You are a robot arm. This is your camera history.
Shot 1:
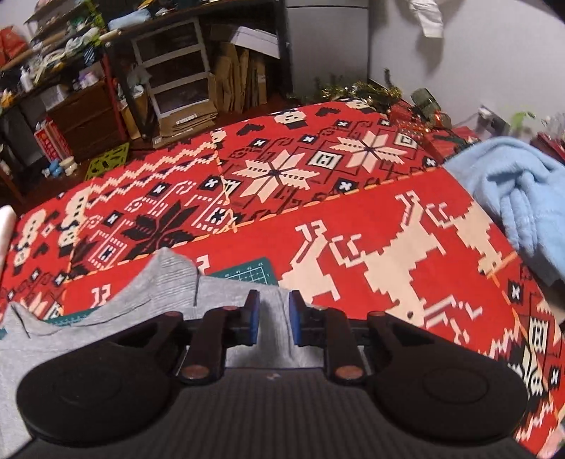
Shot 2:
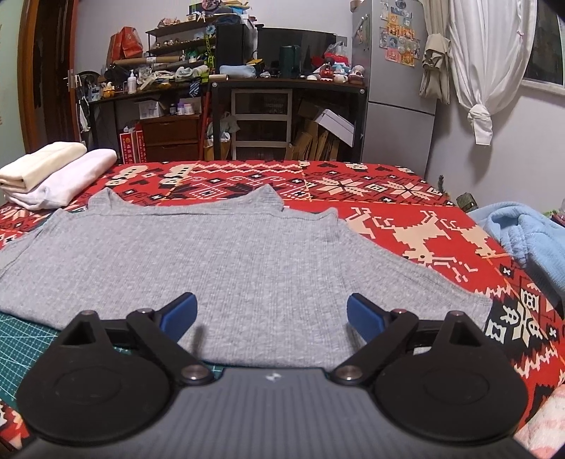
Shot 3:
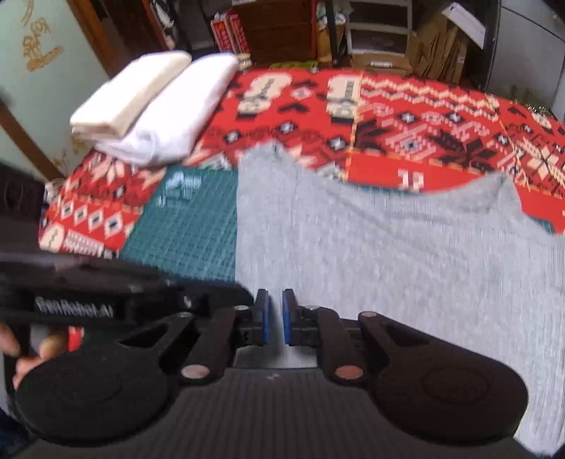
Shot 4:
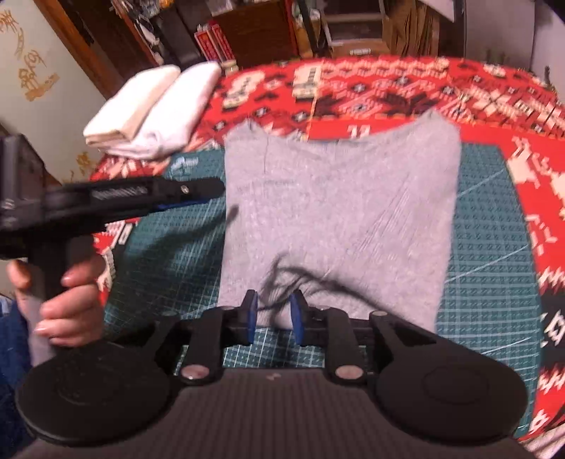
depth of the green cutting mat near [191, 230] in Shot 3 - 24.5 centimetres
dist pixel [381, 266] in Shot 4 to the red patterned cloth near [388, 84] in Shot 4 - 30.4 centimetres
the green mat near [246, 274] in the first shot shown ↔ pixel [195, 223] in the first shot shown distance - 9.0 centimetres
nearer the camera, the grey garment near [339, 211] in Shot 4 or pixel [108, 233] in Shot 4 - the grey garment near [339, 211] in Shot 4
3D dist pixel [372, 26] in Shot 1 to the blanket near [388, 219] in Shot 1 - 168.5 centimetres
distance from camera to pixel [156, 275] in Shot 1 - 21.0 centimetres
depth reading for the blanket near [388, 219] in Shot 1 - 24.2 centimetres
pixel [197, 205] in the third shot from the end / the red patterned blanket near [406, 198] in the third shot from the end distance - 32.9 centimetres
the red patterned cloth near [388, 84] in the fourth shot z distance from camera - 33.0 centimetres
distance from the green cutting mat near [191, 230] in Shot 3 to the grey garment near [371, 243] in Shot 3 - 16.3 centimetres
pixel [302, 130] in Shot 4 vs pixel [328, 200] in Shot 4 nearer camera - pixel [328, 200] in Shot 4
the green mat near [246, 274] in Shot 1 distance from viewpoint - 22.5 centimetres
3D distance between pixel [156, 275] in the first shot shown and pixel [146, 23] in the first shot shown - 145.7 centimetres
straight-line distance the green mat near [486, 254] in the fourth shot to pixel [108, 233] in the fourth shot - 46.7 centimetres
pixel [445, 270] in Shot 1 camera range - 19.7 centimetres
